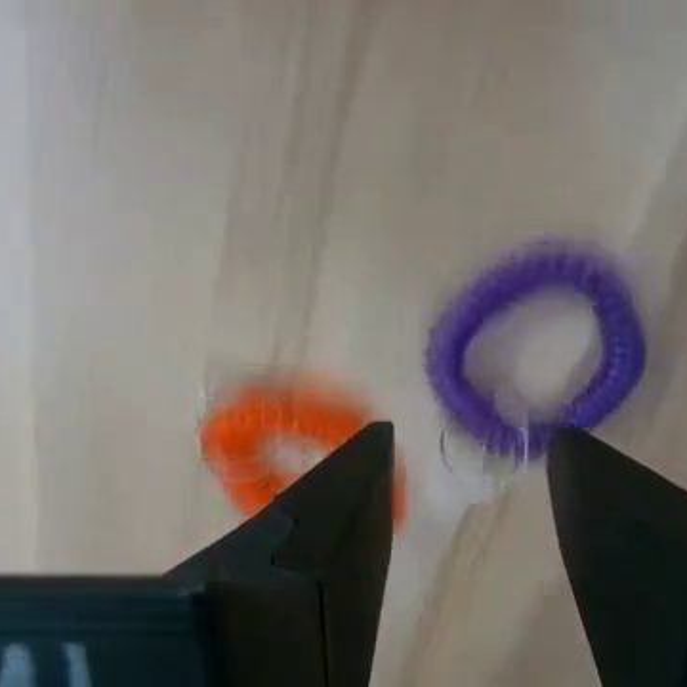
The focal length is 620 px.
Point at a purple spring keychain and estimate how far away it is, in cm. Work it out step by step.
Position in the image: (550, 266)
Edges: (445, 407), (629, 294)
Size in the image = √((629 − 445)² + (407 − 294)²) = 216 px
True size ≈ 5.2 cm
Depth = focal length × true size ÷ size in the image = 620 × 5.2 ÷ 216 = 14.9 cm
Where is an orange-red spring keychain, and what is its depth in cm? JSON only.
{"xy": [304, 411], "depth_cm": 16.3}
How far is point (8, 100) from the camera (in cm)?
13.6
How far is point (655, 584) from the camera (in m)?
0.069
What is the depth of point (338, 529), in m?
0.066
